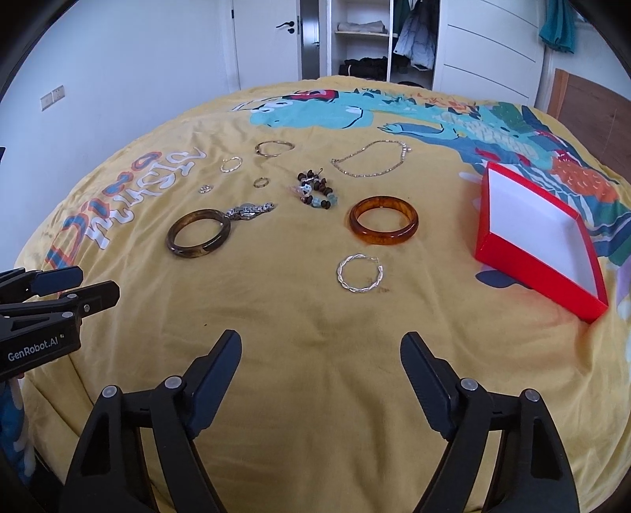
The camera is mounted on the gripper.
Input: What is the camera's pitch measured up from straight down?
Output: 42°
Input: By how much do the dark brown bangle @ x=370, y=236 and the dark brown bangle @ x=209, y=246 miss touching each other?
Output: 12.7 centimetres
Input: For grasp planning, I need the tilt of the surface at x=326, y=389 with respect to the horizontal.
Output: 0°
